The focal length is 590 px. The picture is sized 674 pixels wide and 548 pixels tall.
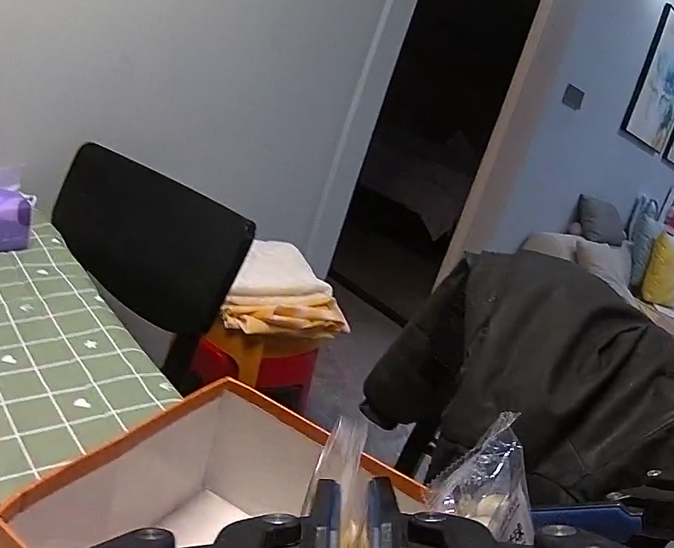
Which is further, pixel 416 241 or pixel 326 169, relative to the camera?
pixel 416 241

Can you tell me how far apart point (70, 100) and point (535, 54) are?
1.86 m

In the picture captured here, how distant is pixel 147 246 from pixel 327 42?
780 mm

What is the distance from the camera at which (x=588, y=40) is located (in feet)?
7.26

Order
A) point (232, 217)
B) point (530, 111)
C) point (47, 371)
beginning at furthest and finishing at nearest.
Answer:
point (530, 111) > point (232, 217) > point (47, 371)

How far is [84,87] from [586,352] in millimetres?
968

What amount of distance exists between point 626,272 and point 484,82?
1452 mm

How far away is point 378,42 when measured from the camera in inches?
55.90

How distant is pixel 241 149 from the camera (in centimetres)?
132.5

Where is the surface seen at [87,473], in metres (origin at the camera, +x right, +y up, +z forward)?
(-0.147, -0.111, 0.305)

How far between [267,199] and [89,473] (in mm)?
1180

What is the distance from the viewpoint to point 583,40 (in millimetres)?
2195

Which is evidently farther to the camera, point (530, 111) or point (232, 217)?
point (530, 111)

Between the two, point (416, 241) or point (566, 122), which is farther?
point (416, 241)

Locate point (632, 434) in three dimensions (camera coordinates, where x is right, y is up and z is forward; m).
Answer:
(0.364, -0.189, 0.635)

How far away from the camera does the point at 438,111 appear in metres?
2.64

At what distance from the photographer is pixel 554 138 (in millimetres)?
2402

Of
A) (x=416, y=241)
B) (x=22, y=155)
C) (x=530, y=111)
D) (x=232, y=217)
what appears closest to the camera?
(x=232, y=217)

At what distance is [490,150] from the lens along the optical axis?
2380 millimetres

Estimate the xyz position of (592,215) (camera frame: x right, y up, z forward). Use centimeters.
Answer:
(131.4, 33.2, 283.8)

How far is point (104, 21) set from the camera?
968mm

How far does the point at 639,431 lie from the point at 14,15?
1.16 metres

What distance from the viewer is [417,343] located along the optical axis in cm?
93.1
